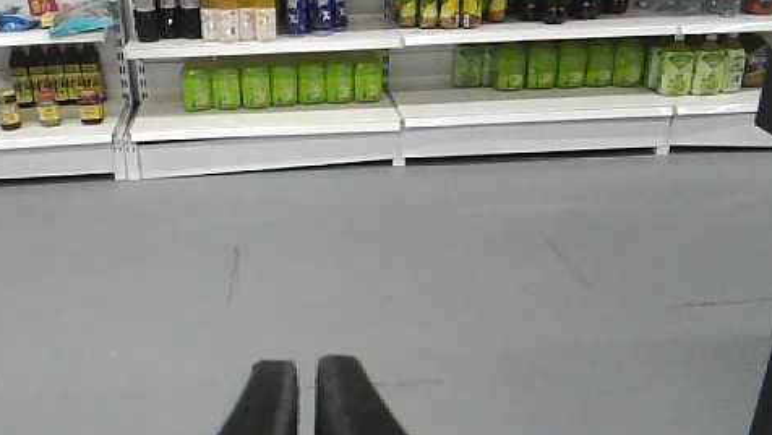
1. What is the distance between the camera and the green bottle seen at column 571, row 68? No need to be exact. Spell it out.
two thousand eight hundred seventeen millimetres
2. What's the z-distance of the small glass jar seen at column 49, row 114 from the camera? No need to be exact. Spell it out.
two thousand six hundred sixty-four millimetres
